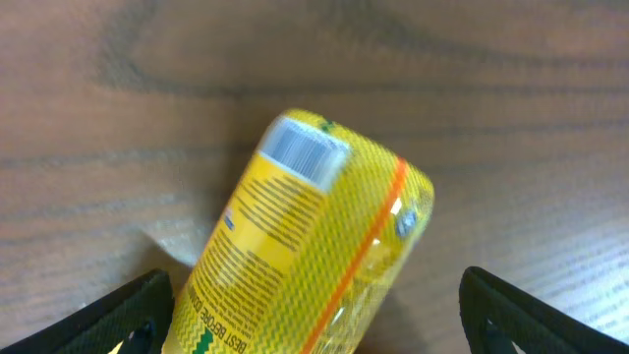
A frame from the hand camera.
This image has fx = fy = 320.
Input: how much distance between gripper fingers and the plump yellow packet near (314, 226)
Output: Roughly 2.8 cm.
